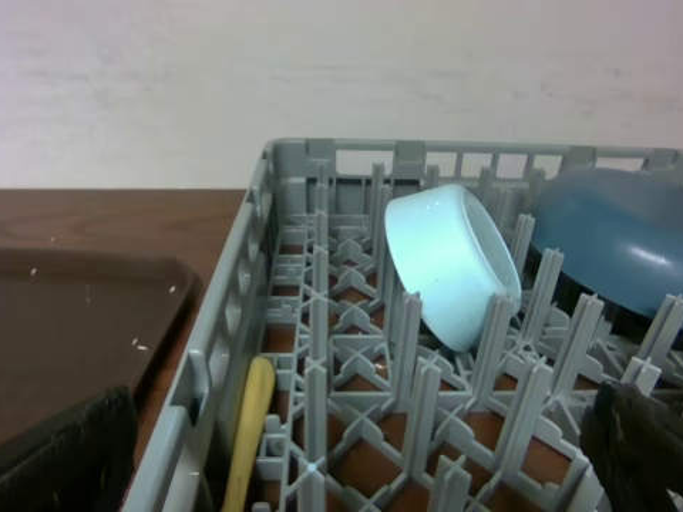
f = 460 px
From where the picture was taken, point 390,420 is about 11.7 inches away.
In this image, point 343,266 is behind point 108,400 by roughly 12.7 inches.
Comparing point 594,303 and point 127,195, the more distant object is point 127,195.
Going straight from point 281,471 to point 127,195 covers 17.8 inches.
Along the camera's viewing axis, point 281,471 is 10.1 inches out.
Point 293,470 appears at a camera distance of 10.1 inches.
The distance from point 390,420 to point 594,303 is 5.6 inches.
